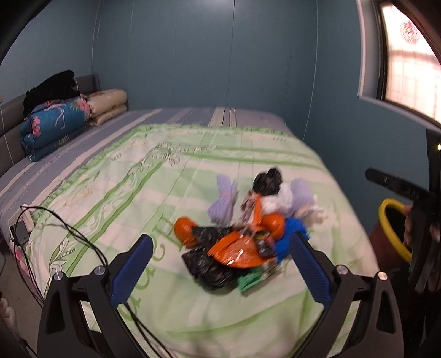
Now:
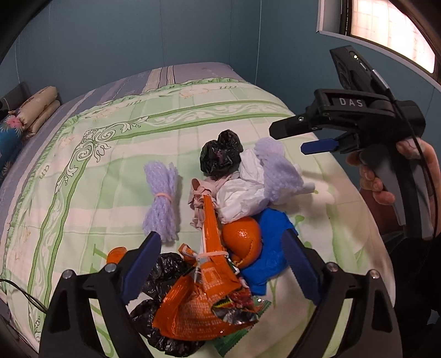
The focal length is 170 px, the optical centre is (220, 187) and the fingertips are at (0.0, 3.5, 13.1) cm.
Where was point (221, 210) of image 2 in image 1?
[264, 207]
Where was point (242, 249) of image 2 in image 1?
[273, 227]
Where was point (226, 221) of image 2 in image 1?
[265, 213]
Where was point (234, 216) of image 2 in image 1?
[270, 212]
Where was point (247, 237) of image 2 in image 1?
[277, 223]
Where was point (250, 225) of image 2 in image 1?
[280, 218]
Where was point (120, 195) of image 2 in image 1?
[190, 191]
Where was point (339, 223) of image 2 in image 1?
[340, 239]
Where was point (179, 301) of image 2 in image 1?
[230, 242]
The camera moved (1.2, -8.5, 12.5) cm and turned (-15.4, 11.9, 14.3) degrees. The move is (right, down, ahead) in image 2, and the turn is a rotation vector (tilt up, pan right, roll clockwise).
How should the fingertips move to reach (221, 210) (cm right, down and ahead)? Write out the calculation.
Same point in image 1: (264, 207)
Lens distortion: small
Corrected for the turn = (264, 207) rotated by (15.4, -11.9, -14.3) degrees = (226, 154)
Shift in y = 154 - 210 = -56 px
Pixels from centre = 154 - 187 = -33 px
Depth = (focal length * move down - pixels from centre * move ahead) / shift = (170 * (-8.5) - (-33) * 12.5) / (-56) = (-1445 - (-412.5)) / (-56) = -1032.5 / (-56) = 18.4 cm
Right of the camera = (x - centre x) * depth / focal length = (221 - 220) * 18.4 / 170 = 0.1 cm
Down from the camera = (y - centre y) * depth / focal length = (210 - 187) * 18.4 / 170 = 2.5 cm
Offset = (right, down, depth) - fingertips = (0.1, 2.5, 18.4) - (0.0, 3.5, 13.1) = (0.1, -1.0, 5.3) cm
Between the fingers? no
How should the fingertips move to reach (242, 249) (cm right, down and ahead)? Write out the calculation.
Same point in image 1: (273, 227)
Lens distortion: small
Corrected for the turn = (273, 227) rotated by (15.4, -11.9, -14.3) degrees = (238, 171)
Shift in y = 171 - 249 = -78 px
Pixels from centre = 171 - 187 = -16 px
Depth = (focal length * move down - pixels from centre * move ahead) / shift = (170 * (-8.5) - (-16) * 12.5) / (-78) = (-1445 - (-200)) / (-78) = -1245 / (-78) = 16.0 cm
Right of the camera ~ 2.2 cm
Down from the camera ~ 6.2 cm
Offset = (right, down, depth) - fingertips = (2.2, 6.2, 16.0) - (0.0, 3.5, 13.1) = (2.2, 2.7, 2.9) cm
Between the fingers? no
